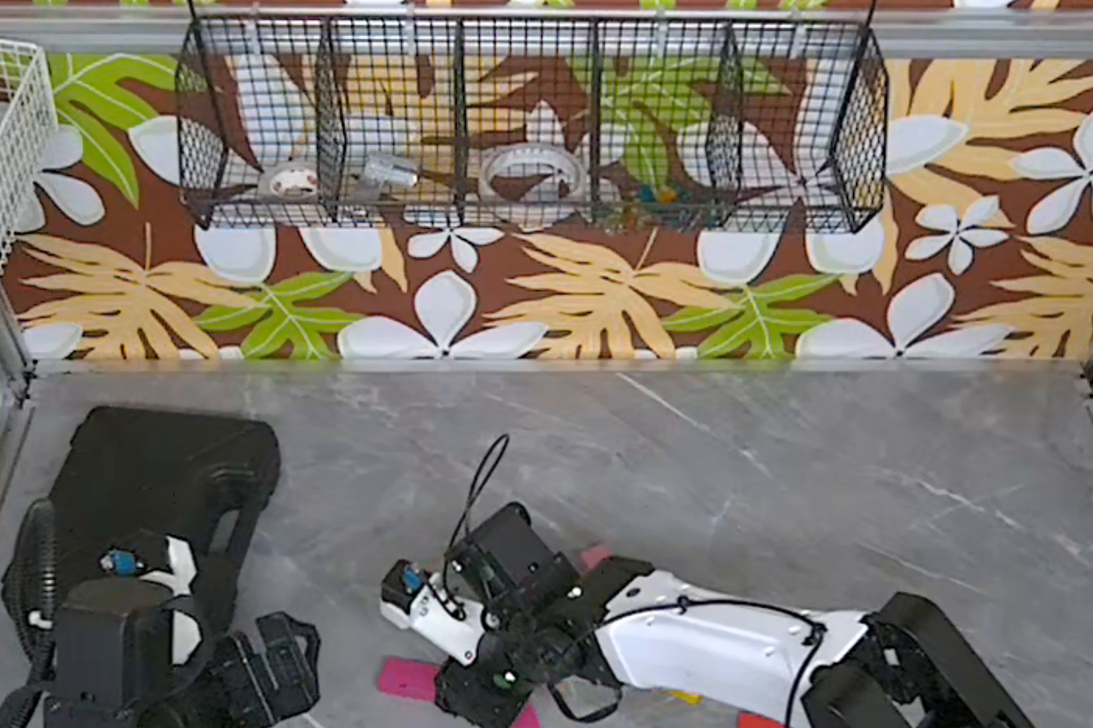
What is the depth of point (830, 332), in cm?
123.1
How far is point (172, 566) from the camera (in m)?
0.749
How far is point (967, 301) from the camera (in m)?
1.210
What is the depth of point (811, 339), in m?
1.241
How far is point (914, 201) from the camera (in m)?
1.108
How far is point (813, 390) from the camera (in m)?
1.222
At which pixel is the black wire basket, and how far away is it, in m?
(385, 103), 1.016 m
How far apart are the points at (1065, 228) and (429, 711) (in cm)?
78.3
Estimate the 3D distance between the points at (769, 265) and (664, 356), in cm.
15.9
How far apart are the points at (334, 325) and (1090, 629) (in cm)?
79.7
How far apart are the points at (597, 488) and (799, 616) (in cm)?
51.1
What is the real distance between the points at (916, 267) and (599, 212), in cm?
39.8
